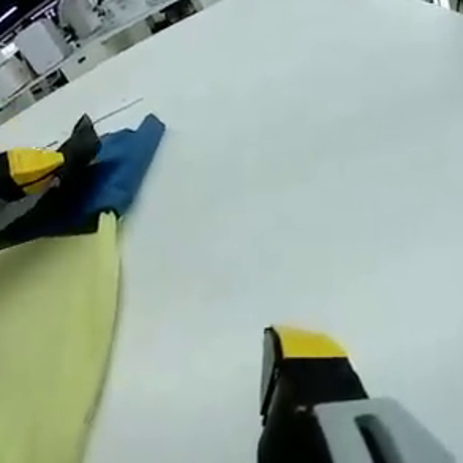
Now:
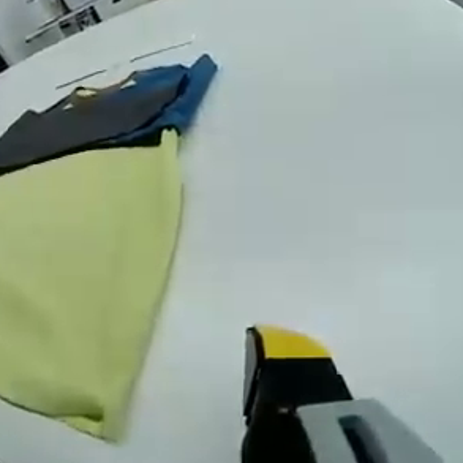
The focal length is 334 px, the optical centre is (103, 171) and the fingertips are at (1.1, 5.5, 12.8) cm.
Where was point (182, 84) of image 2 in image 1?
[127, 152]
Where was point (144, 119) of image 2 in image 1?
[83, 200]
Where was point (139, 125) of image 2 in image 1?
[78, 209]
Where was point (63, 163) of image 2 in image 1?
[5, 256]
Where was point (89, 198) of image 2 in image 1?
[24, 299]
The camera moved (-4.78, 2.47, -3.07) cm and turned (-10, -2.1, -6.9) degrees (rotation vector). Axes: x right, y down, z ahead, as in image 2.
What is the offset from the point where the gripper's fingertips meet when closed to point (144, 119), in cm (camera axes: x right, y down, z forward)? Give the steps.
Same point in image 1: (83, 200)
Lens distortion: small
With the camera's turn undone = (83, 200) rotated by (10, 2.1, 6.9) degrees = (95, 140)
Parallax in x = 95 − 144 = -49 px
Pixels from centre = 95 − 103 = -8 px
Depth = (focal length × move right − pixels from centre × move ahead) / parallax = (334 × (-4.78) − (-8) × (-3.07)) / (-49) = (-1596.52 − 24.56) / (-49) = -1621.08 / (-49) = 33.1 cm
Right of the camera = (x − centre x) × depth / focal length = (144 − 103) × 33.1 / 334 = 4.1 cm
Down from the camera = (y − centre y) × depth / focal length = (119 − 171) × 33.1 / 334 = -5.2 cm
From the fingertips = (right, down, depth) − fingertips = (4.1, -5.2, 33.1) − (1.1, 5.5, 12.8) = (3.0, -10.7, 20.3) cm
Between the fingers? no
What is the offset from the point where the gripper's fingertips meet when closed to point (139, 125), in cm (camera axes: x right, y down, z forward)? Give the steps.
Same point in image 1: (78, 209)
Lens distortion: small
With the camera's turn undone = (78, 209) rotated by (10, 2.1, 6.9) degrees = (90, 148)
Parallax in x = 90 − 139 = -49 px
Pixels from centre = 90 − 103 = -13 px
Depth = (focal length × move right − pixels from centre × move ahead) / parallax = (334 × (-4.78) − (-13) × (-3.07)) / (-49) = (-1596.52 − 39.91) / (-49) = -1636.43 / (-49) = 33.4 cm
Right of the camera = (x − centre x) × depth / focal length = (139 − 103) × 33.4 / 334 = 3.6 cm
Down from the camera = (y − centre y) × depth / focal length = (125 − 171) × 33.4 / 334 = -4.6 cm
From the fingertips = (right, down, depth) − fingertips = (3.6, -4.6, 33.4) − (1.1, 5.5, 12.8) = (2.5, -10.1, 20.6) cm
Between the fingers? no
